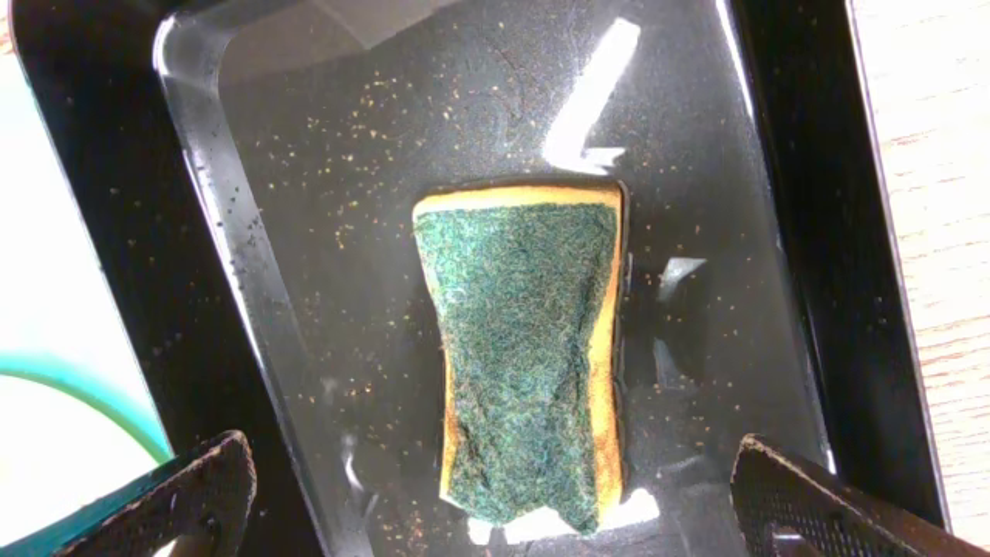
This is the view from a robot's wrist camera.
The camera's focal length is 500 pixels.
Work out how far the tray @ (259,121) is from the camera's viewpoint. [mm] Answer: 160 mm
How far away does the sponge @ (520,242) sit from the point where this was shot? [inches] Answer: 5 in
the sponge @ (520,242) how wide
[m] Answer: 0.05 m
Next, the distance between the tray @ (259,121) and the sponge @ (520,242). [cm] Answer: 10 cm
